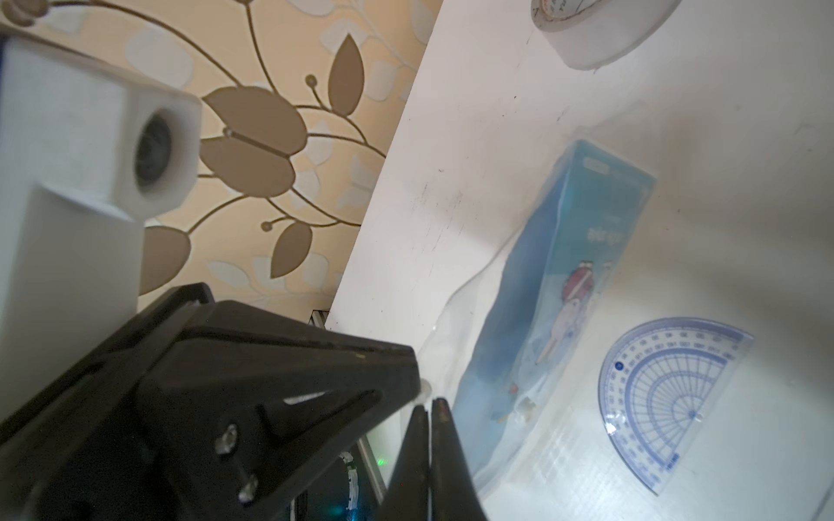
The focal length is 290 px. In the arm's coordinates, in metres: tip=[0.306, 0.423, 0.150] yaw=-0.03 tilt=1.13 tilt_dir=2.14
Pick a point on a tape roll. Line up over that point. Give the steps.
Tape roll: at (595, 31)
Going straight down, the gripper lands at: (599, 403)
Offset right in the picture ≈ 0.051 m
Offset up in the picture ≈ 0.228 m
Picture right, in the arm's axes = (cos(yaw), sin(yaw)) = (cos(-0.03), sin(-0.03)) = (1.000, -0.030)
Picture up, in the arm's axes = (-sin(yaw), cos(yaw)) = (0.030, 1.000)
Move = offset right × picture right + offset up × picture up = 0.051 × (1.000, -0.030) + 0.228 × (0.030, 1.000) = (0.058, 0.226) m
Goal = tip + move = (0.306, 0.423) + (0.058, 0.226) = (0.364, 0.649) m
Length of the move = √(0.058² + 0.226²) = 0.233 m
Already lined up (within 0.02 m)? 0.233 ≥ 0.02, so no
